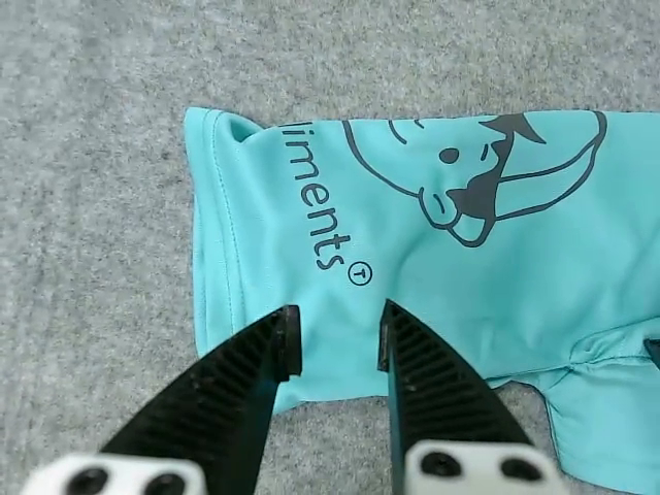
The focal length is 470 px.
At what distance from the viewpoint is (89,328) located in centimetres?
21.8

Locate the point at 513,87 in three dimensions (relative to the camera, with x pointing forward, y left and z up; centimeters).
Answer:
(25.8, -10.7, 8.5)

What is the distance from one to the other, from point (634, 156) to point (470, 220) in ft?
0.312

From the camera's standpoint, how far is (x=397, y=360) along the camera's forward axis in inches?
4.25

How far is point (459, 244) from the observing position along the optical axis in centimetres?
22.9

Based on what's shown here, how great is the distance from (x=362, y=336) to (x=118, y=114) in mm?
157

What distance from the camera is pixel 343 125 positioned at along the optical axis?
0.227 meters

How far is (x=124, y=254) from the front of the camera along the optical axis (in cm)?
22.3

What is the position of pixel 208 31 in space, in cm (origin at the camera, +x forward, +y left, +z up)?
(23.8, 5.5, 10.7)

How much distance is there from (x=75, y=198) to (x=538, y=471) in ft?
0.714

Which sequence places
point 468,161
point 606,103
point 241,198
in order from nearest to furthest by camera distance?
point 241,198
point 468,161
point 606,103

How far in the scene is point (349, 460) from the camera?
229 millimetres

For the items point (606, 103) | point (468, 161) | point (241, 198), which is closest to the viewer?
point (241, 198)

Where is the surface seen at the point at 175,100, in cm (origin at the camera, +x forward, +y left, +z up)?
(23.3, 7.0, 7.0)

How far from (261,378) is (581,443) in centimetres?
21.8

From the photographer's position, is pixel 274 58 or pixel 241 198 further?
pixel 274 58

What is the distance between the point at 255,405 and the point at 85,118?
18.6 cm

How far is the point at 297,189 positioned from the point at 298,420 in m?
0.111

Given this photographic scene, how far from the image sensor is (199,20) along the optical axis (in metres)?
0.238

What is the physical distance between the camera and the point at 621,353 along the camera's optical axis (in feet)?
0.812

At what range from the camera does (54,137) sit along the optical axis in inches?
8.78

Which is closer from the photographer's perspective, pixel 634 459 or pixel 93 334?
pixel 93 334

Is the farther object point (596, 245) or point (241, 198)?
point (596, 245)
